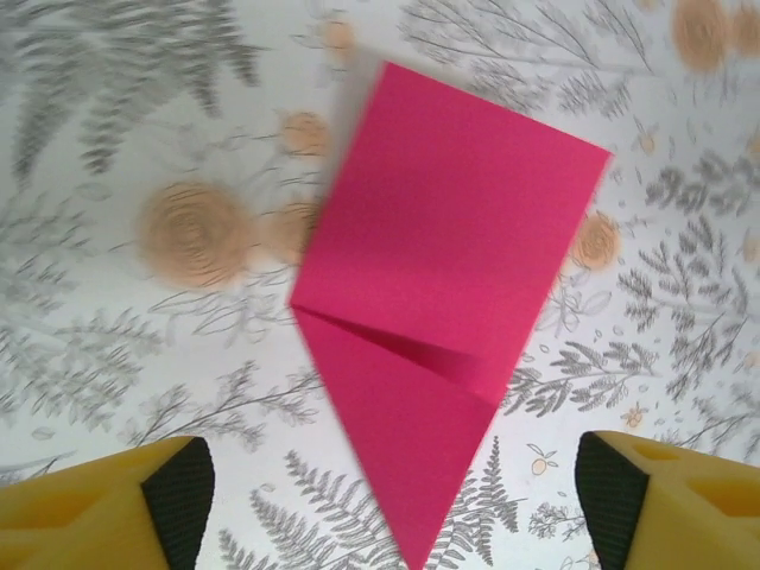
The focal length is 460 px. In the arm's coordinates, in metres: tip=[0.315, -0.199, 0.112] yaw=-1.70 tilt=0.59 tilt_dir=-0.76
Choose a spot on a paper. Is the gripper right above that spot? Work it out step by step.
Paper: pixel (453, 214)
Where the gripper would land: (301, 375)
Offset right in the picture ≈ 0.054 m
Offset up in the picture ≈ 0.063 m
Picture right, in the arm's axes = (cos(yaw), sin(yaw)) = (cos(-1.70), sin(-1.70)) = (-0.129, -0.992)
Picture up, in the arm's axes = (-sin(yaw), cos(yaw)) = (0.992, -0.129)
Move = offset right × picture right + offset up × picture up = 0.054 × (-0.129, -0.992) + 0.063 × (0.992, -0.129) = (0.056, -0.062) m
Target = tip + move = (0.315, -0.199) + (0.056, -0.062) = (0.371, -0.261) m
Distance to move = √(0.056² + (-0.062)²) = 0.084 m
Lined up (within 0.02 m)? 0.084 ≥ 0.02, so no
